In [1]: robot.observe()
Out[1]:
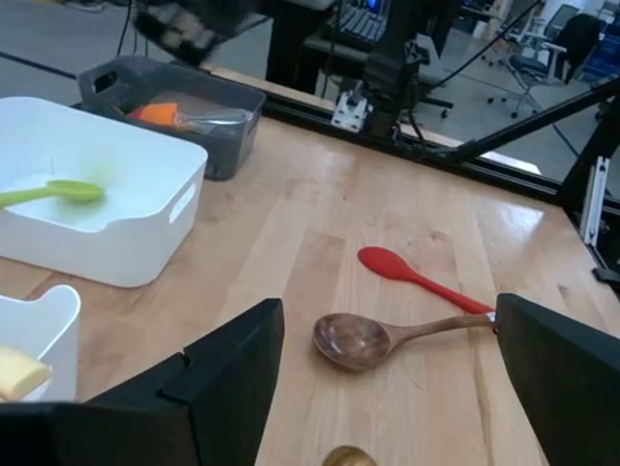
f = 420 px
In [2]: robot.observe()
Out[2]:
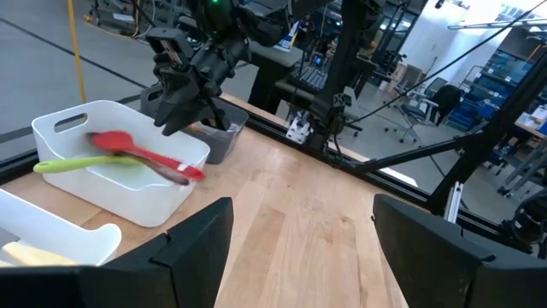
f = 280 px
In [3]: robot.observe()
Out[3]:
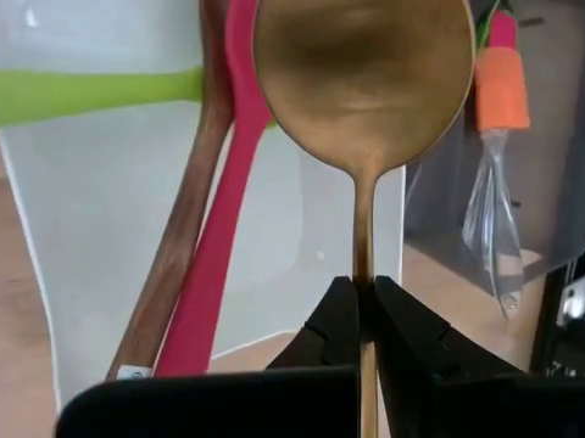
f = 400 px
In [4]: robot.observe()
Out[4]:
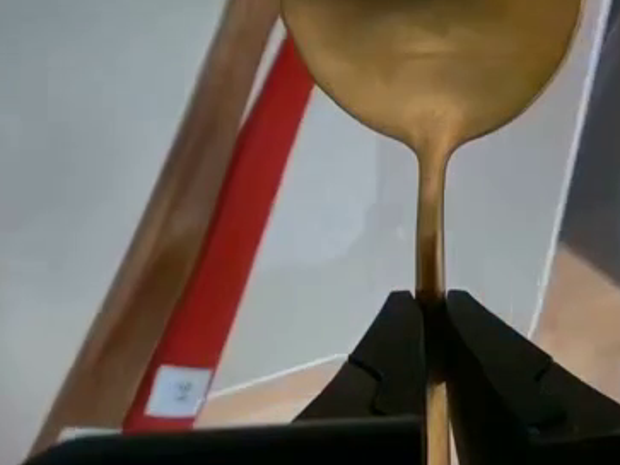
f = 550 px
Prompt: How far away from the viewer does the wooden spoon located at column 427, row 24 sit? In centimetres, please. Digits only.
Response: 8.6

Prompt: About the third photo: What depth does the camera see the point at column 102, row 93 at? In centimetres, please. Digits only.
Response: 13.1

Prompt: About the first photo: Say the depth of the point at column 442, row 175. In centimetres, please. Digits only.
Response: 69.0

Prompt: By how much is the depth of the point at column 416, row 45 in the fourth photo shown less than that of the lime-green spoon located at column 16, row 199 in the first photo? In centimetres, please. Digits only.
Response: 25.4

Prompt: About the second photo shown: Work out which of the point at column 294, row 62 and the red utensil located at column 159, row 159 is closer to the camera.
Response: red utensil located at column 159, row 159

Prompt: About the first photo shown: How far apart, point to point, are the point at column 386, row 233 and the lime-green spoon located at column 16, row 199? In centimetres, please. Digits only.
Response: 36.8

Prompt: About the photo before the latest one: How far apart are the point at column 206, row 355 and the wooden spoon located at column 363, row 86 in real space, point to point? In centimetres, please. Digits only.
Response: 10.3

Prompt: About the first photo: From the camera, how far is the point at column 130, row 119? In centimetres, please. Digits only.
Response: 51.2

